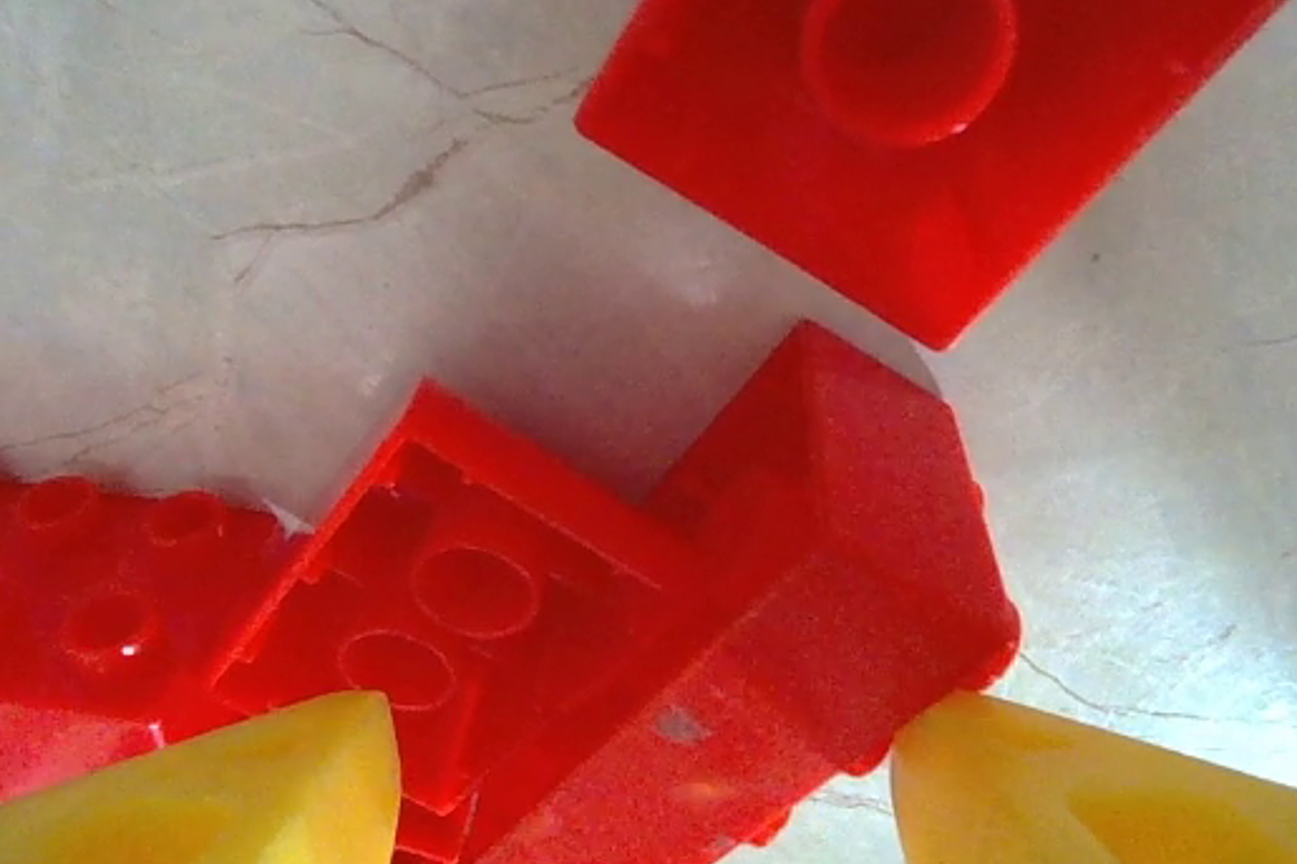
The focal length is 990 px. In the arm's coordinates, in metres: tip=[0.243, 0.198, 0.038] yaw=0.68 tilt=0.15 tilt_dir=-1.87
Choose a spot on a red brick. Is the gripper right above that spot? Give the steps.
Red brick: pixel (776, 618)
Going straight down, the gripper lands at: (641, 739)
Offset right in the image ≈ 0.011 m
Offset up in the image ≈ 0.020 m
Image right, in the arm's axes = (cos(yaw), sin(yaw)) = (cos(0.68), sin(0.68)) = (0.778, 0.629)
Image up, in the arm's axes = (-sin(yaw), cos(yaw)) = (-0.629, 0.778)
Move = offset right × image right + offset up × image up = 0.011 × (0.778, 0.629) + 0.020 × (-0.629, 0.778) = (-0.004, 0.022) m
New position = tip + move = (0.243, 0.198) + (-0.004, 0.022) = (0.239, 0.220) m
Distance to move = √((-0.004)² + 0.022²) = 0.022 m
Lined up (within 0.02 m)? 0.022 ≥ 0.02, so no
